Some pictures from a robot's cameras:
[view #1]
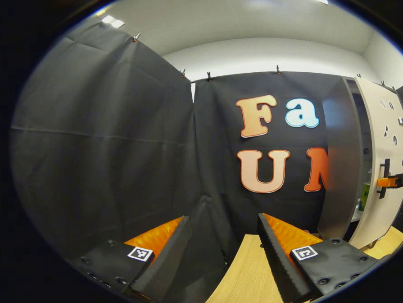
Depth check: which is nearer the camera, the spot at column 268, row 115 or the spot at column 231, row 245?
the spot at column 268, row 115

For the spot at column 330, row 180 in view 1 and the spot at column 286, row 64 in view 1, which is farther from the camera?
the spot at column 286, row 64 in view 1

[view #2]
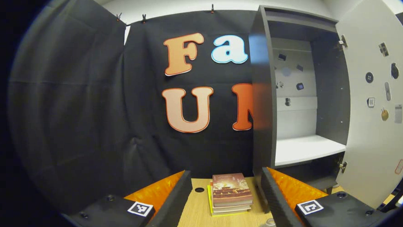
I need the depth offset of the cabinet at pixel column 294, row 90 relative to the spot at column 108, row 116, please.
-11.7cm

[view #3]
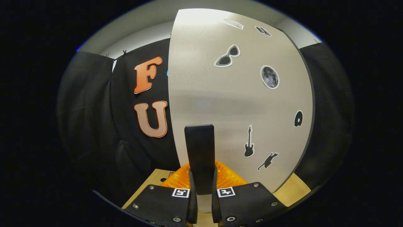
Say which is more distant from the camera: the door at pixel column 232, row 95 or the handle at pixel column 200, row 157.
the door

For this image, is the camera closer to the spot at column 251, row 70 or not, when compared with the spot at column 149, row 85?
yep

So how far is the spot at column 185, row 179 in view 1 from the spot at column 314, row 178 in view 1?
82.8cm

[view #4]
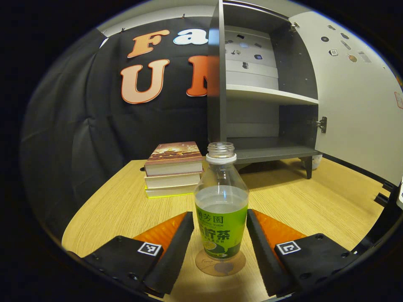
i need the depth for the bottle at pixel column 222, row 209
11.0cm

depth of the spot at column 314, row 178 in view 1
69.1cm

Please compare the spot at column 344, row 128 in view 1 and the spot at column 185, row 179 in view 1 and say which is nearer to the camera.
the spot at column 344, row 128 in view 1

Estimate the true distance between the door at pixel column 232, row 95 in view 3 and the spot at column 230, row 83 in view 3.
2.2cm

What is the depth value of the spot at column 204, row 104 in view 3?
16.4cm

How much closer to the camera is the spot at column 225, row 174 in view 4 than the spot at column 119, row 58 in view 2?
74.3cm

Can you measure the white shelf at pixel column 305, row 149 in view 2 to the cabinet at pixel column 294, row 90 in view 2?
37.0cm

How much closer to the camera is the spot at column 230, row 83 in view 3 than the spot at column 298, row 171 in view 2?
42.6cm

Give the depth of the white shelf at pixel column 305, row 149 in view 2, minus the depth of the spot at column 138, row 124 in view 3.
-28.1cm

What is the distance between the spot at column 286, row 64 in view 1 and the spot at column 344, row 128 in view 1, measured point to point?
91.5cm

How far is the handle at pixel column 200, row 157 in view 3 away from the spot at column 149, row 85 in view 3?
80.2cm

